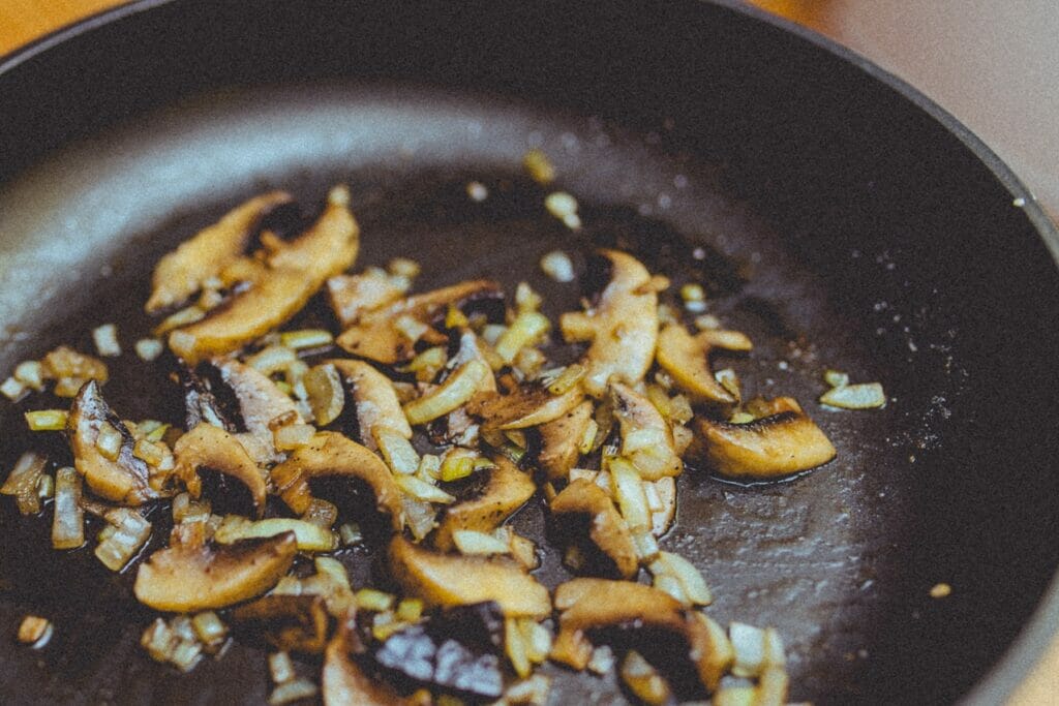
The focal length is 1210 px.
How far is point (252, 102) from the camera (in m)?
0.305
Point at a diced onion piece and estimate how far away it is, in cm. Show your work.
Location: (276, 527)
Endpoints: (218, 527), (335, 538)
Apparent span = √((335 - 218)² + (538 - 527)²) = 118 px
True span ≈ 2.2 cm
Distance from the camera = focal length × true span / apparent span = 1210 × 2.2 / 118 = 22.6 cm
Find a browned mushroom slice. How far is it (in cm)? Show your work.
Location: (275, 283)
Endpoints: (182, 358), (354, 220)
Apparent span = √((354 - 182)² + (358 - 220)²) = 221 px
True span ≈ 4.9 cm
Distance from the camera = focal length × true span / apparent span = 1210 × 4.9 / 221 = 26.8 cm
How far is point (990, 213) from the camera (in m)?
0.243
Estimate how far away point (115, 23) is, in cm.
27.2
